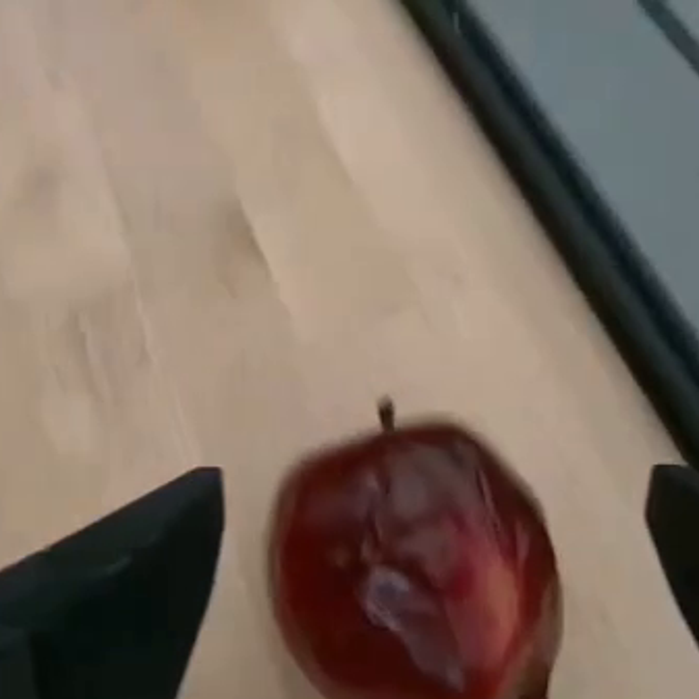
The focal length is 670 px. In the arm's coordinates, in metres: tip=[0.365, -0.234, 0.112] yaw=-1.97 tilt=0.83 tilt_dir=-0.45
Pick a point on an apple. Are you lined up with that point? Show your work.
Apple: at (417, 592)
Where the gripper would land if lowered straight down: (405, 549)
Offset right in the picture ≈ 0.003 m
Offset up in the picture ≈ -0.010 m
Picture right, in the arm's axes = (cos(yaw), sin(yaw)) = (cos(-1.97), sin(-1.97)) = (-0.389, -0.921)
Picture up, in the arm's axes = (-sin(yaw), cos(yaw)) = (0.921, -0.389)
Move = offset right × picture right + offset up × picture up = 0.003 × (-0.389, -0.921) + (-0.010) × (0.921, -0.389) = (-0.010, 0.001) m
Target = tip + move = (0.365, -0.234) + (-0.010, 0.001) = (0.355, -0.233) m
Distance to move = √((-0.010)² + 0.001²) = 0.010 m
Lined up (within 0.02 m)? 0.010 < 0.02, so yes
